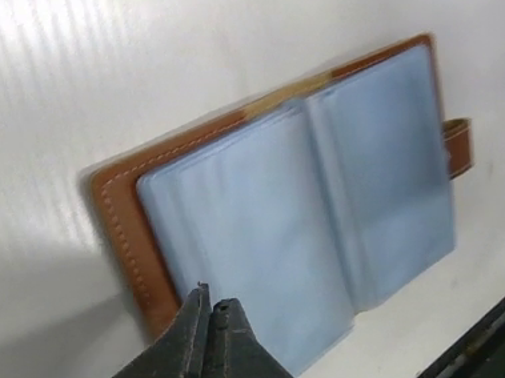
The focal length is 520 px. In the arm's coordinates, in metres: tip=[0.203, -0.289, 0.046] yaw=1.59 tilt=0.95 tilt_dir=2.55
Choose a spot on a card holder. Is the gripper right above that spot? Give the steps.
Card holder: at (149, 265)
Going straight down, the gripper lands at: (178, 295)
Offset right in the image: about -0.010 m
Offset up in the image: about 0.010 m
Image right, in the arm's axes = (cos(yaw), sin(yaw)) = (cos(1.59), sin(1.59)) = (-0.019, 1.000)
Image up, in the arm's axes = (-sin(yaw), cos(yaw)) = (-1.000, -0.019)
Move = offset right * image right + offset up * image up = -0.010 * (-0.019, 1.000) + 0.010 * (-1.000, -0.019) = (-0.010, -0.010) m
Target = tip + move = (0.203, -0.289) + (-0.010, -0.010) = (0.193, -0.299) m
Length of the move = sqrt((-0.010)^2 + (-0.010)^2) = 0.014 m
Lined up (within 0.02 m)? 0.014 < 0.02, so yes
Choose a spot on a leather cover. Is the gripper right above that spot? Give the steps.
Leather cover: at (113, 181)
Going straight down, the gripper lands at: (178, 295)
Offset right in the image: about -0.020 m
Offset up in the image: about 0.036 m
Image right, in the arm's axes = (cos(yaw), sin(yaw)) = (cos(1.59), sin(1.59)) = (-0.019, 1.000)
Image up, in the arm's axes = (-sin(yaw), cos(yaw)) = (-1.000, -0.019)
Move = offset right * image right + offset up * image up = -0.020 * (-0.019, 1.000) + 0.036 * (-1.000, -0.019) = (-0.036, -0.021) m
Target = tip + move = (0.203, -0.289) + (-0.036, -0.021) = (0.167, -0.310) m
Length of the move = sqrt((-0.036)^2 + (-0.021)^2) = 0.042 m
Lined up (within 0.02 m)? 0.042 >= 0.02, so no
